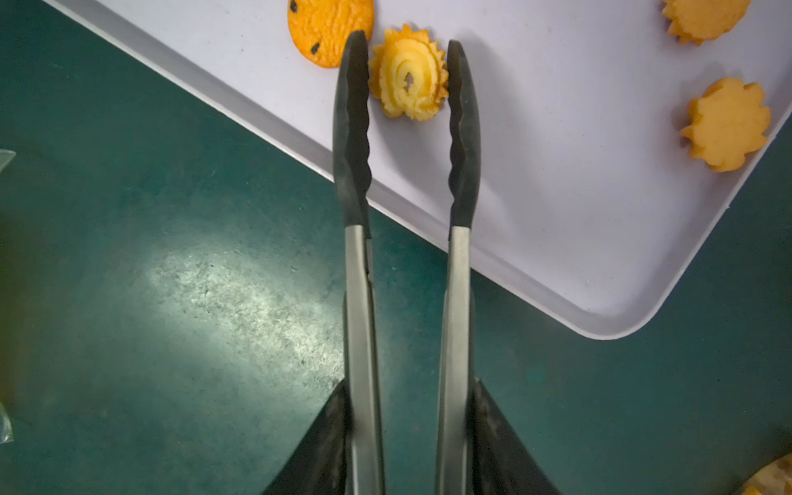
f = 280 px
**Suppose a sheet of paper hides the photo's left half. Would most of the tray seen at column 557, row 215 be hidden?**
no

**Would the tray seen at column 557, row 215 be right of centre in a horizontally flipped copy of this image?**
no

